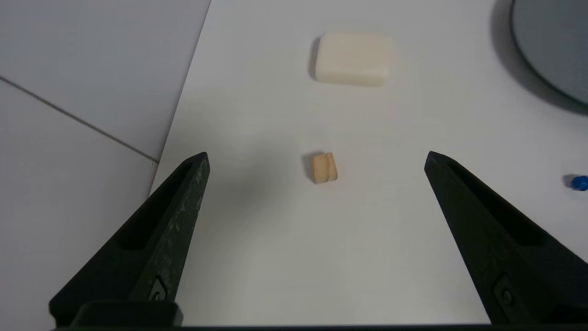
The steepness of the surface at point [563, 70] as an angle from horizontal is 18°.
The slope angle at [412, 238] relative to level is 0°.
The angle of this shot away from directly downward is 17°.
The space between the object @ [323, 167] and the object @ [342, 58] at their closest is 9.4 cm.
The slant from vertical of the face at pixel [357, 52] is 89°.
